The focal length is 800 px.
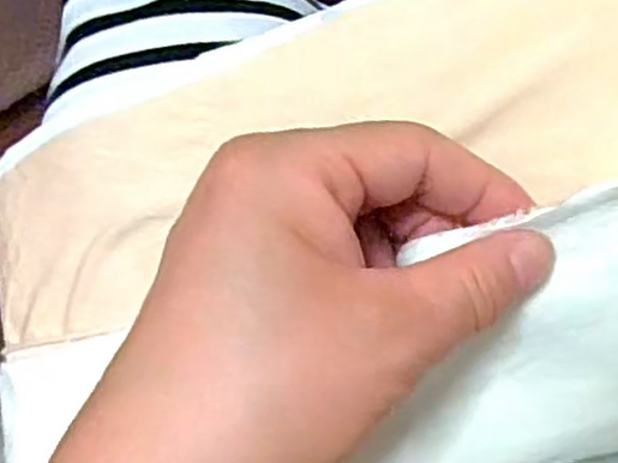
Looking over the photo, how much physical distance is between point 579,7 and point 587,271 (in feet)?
0.241

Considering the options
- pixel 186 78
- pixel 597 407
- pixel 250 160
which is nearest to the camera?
pixel 250 160

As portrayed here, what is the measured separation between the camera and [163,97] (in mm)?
257

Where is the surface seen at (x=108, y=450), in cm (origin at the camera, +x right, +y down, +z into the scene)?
(-4.0, 4.4, 16.9)

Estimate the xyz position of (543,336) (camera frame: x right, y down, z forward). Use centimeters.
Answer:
(6.7, 3.0, 22.2)

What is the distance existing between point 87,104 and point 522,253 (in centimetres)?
14.7

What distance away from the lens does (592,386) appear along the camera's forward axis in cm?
22.4

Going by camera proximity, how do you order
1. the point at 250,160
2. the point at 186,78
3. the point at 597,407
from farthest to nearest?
the point at 186,78
the point at 597,407
the point at 250,160

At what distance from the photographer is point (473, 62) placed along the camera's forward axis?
226 mm

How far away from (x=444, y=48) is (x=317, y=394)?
4.39 inches

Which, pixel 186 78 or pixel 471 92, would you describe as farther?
pixel 186 78

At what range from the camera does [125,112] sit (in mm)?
261

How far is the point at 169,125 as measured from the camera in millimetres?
256

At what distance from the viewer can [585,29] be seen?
0.216 meters

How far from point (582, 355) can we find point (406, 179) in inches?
2.99

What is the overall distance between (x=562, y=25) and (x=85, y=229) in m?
0.161

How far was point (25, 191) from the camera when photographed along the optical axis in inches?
11.18

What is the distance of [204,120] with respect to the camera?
0.252 meters

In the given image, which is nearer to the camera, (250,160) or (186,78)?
(250,160)

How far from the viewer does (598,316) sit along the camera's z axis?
218mm

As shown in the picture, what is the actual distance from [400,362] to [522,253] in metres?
0.049

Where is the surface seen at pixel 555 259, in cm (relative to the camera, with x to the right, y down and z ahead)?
(6.8, 0.8, 21.5)

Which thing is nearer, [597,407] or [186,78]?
[597,407]
